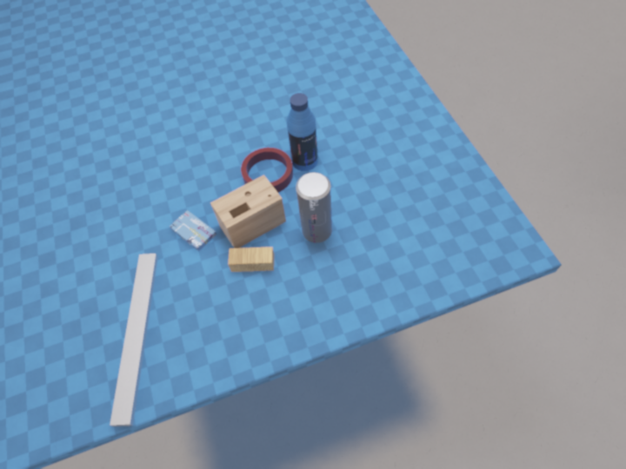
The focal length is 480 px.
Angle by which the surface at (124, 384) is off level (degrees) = 0
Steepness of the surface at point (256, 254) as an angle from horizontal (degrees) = 0
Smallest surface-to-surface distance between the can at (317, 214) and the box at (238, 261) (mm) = 60
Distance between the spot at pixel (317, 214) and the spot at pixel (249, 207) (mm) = 123
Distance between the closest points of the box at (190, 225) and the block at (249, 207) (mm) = 12
